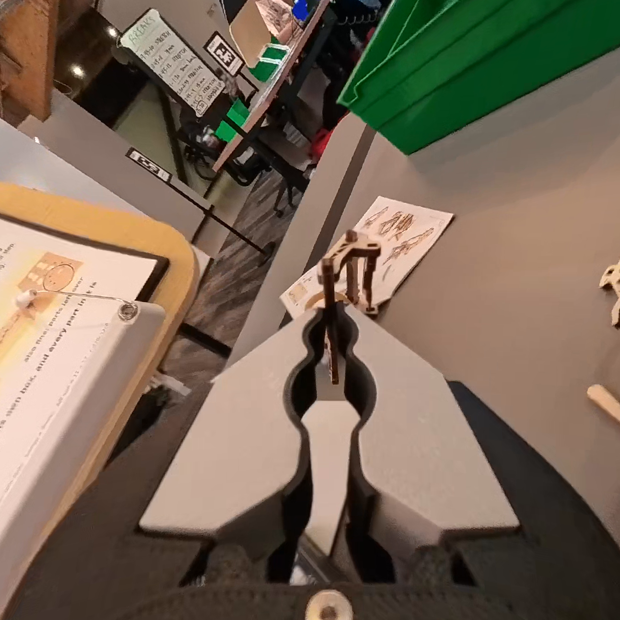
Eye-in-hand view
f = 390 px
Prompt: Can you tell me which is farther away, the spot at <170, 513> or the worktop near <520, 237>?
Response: the worktop near <520, 237>

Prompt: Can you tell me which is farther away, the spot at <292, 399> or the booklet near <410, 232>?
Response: the booklet near <410, 232>

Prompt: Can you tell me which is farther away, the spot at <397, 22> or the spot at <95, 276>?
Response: the spot at <397, 22>

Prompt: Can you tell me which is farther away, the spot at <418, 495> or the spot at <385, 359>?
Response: the spot at <385, 359>

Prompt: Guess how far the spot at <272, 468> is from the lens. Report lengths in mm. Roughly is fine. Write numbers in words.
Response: seventy-one millimetres

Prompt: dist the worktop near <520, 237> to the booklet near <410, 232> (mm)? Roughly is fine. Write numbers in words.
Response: one hundred twenty-seven millimetres

